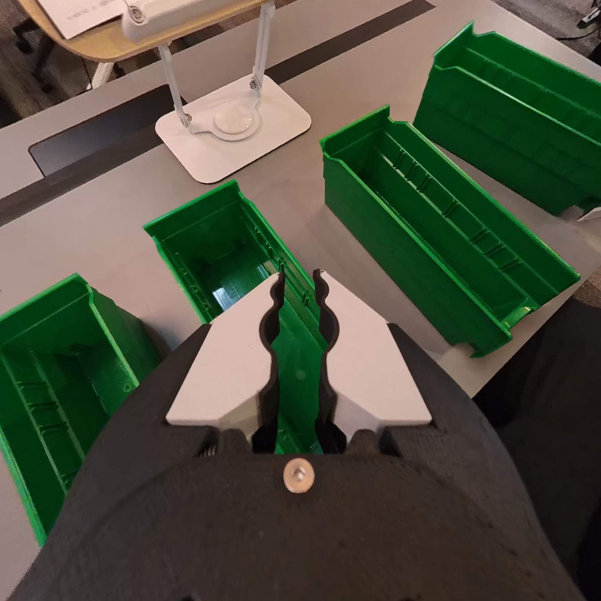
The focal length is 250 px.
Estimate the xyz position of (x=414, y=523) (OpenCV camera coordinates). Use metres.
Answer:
(0.020, 0.038, 0.043)

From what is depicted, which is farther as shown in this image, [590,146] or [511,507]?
[590,146]

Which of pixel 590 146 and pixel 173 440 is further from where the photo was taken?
pixel 590 146

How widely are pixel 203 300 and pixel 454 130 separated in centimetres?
44.2

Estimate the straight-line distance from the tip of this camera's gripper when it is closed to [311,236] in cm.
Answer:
22.9

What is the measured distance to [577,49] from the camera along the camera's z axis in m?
1.59

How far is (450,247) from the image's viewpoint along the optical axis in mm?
334

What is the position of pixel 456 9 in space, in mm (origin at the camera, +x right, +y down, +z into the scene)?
(337, -628, 544)

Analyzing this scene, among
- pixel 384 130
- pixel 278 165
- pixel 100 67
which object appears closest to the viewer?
pixel 384 130

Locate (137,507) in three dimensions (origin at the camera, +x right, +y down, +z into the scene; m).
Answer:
(-0.029, 0.037, 0.045)

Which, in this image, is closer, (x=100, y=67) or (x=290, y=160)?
(x=290, y=160)

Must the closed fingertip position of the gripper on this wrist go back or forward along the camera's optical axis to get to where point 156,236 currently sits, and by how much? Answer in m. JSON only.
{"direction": "forward", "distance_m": 0.109}

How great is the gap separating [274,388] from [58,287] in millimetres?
262

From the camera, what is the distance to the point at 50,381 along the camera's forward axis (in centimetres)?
25.2

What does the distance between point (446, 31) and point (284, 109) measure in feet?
1.33

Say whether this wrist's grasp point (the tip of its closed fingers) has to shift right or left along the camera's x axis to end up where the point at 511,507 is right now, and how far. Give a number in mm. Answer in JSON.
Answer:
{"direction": "right", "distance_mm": 40}

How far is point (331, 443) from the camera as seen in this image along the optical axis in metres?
0.28

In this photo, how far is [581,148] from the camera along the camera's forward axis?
0.31 m

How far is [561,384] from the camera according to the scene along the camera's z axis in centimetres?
32.4

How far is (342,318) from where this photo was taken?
3.80 inches

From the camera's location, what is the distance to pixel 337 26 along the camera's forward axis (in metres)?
0.52

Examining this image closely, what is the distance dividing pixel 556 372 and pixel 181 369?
458 mm

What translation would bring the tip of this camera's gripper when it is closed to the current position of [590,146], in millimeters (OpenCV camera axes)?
(345, -167, 149)

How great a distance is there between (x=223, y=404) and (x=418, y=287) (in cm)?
28.9

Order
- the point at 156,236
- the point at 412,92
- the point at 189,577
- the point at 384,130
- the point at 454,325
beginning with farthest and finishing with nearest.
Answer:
the point at 412,92 → the point at 384,130 → the point at 454,325 → the point at 156,236 → the point at 189,577

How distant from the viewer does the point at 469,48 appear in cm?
37.2

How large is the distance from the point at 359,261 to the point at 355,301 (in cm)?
26.3
